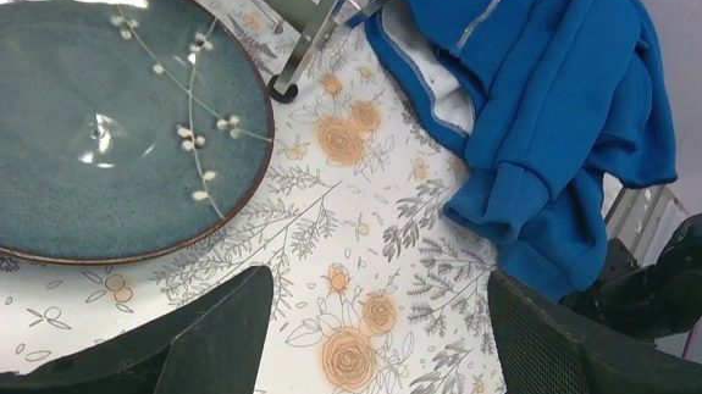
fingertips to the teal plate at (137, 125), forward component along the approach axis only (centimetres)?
Roughly 15.0 centimetres
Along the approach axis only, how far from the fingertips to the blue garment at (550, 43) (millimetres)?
Roughly 359 millimetres
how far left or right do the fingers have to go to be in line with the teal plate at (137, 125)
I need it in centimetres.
Left by 14.9 centimetres
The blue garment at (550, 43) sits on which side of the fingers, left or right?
Right
